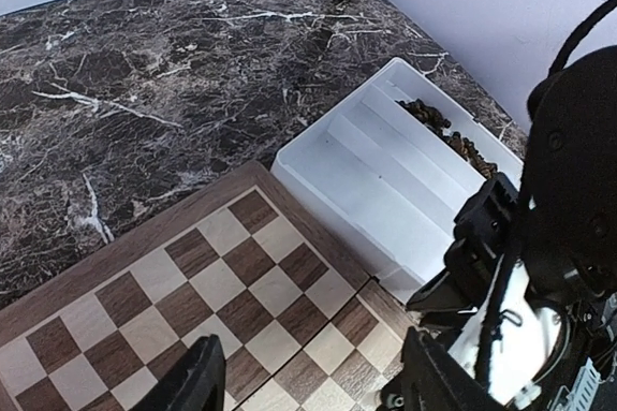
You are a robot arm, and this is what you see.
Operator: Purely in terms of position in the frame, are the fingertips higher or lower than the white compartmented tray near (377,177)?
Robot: lower
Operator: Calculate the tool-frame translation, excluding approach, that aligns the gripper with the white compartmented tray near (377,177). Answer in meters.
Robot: right by 0.073 / down by 0.090
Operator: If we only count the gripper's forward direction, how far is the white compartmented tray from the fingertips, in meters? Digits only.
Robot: 0.283
